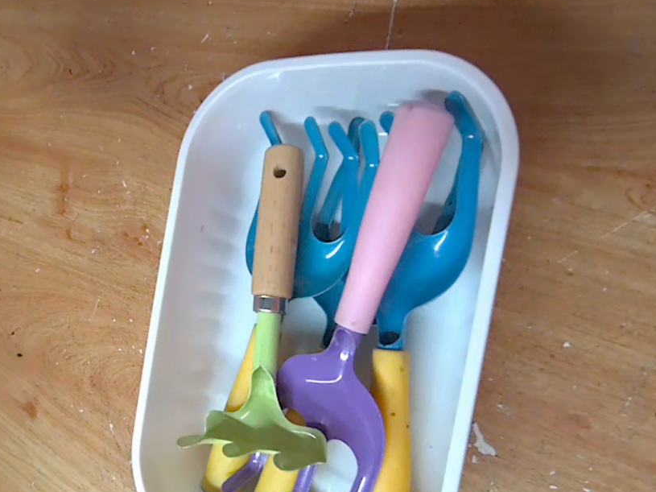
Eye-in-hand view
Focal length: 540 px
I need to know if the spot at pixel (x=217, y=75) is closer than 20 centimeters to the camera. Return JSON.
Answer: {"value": false}
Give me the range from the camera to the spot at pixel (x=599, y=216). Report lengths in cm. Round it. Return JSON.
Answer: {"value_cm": 29}
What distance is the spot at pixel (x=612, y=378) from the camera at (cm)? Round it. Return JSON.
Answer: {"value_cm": 28}
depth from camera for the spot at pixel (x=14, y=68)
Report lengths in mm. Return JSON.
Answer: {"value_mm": 452}
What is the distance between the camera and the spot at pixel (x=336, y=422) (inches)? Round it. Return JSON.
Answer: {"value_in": 11}
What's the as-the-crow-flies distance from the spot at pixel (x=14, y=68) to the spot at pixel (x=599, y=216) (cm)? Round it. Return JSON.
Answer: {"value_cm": 45}
